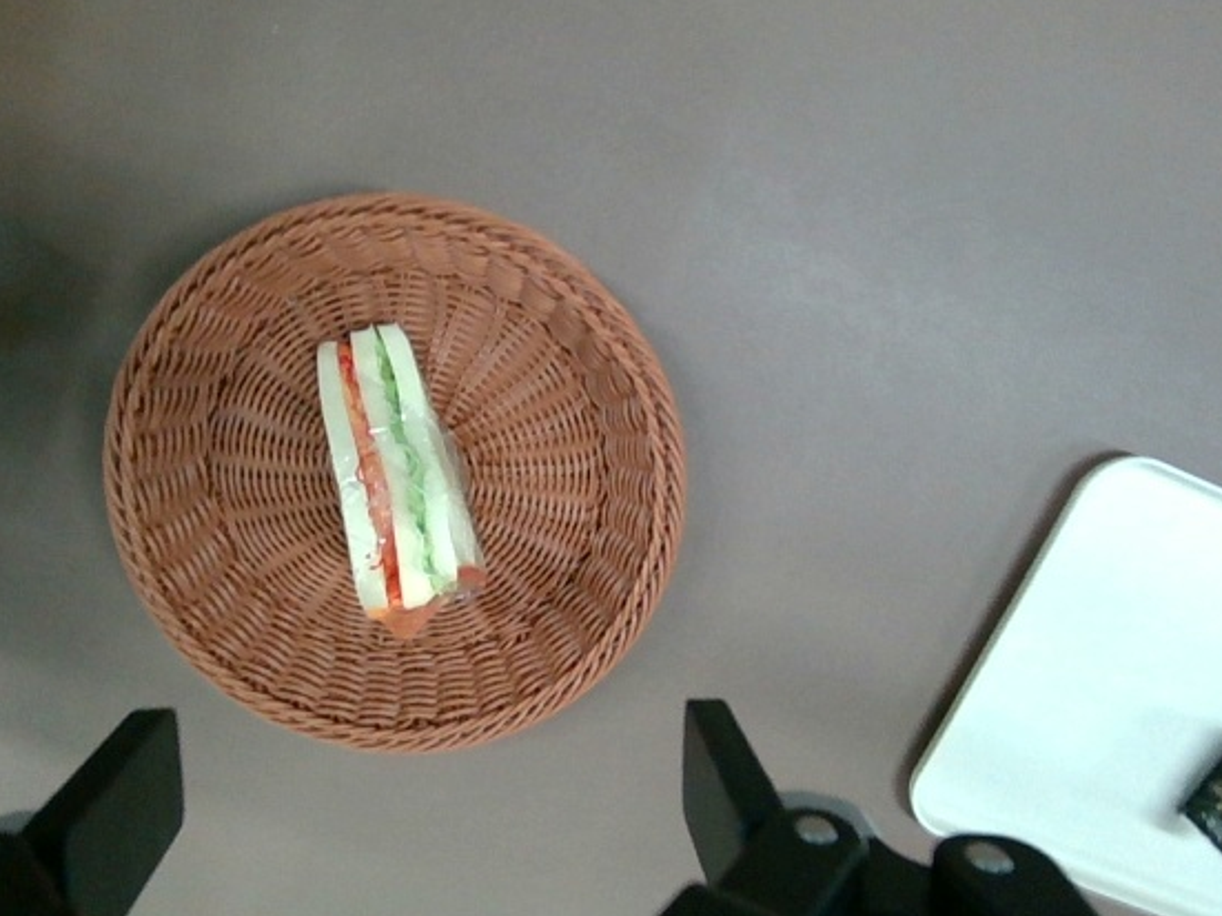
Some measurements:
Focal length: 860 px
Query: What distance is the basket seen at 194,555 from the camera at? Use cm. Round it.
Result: approximately 47 centimeters
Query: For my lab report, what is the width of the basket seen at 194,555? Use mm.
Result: approximately 292 millimeters
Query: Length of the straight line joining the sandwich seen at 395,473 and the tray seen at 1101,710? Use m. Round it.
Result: approximately 0.46 meters
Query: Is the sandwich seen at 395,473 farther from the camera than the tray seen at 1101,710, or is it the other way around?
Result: the tray
